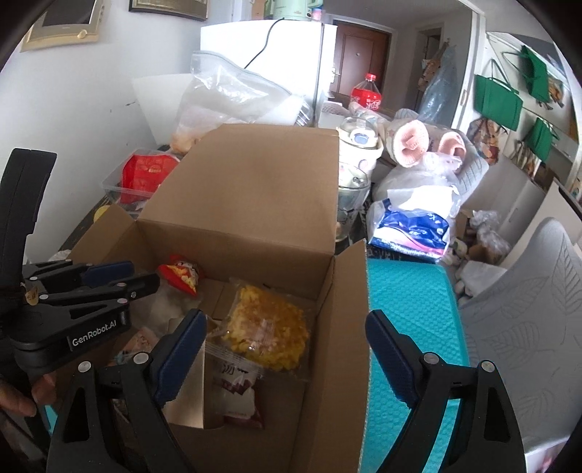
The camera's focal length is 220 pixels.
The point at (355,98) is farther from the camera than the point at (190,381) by 38.1 cm.
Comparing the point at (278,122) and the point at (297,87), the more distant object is the point at (297,87).
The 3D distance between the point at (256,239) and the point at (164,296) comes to 12.6 cm.
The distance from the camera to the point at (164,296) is 22.2 cm.
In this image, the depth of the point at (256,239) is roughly 21.4 cm.
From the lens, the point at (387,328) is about 8.7 cm away.
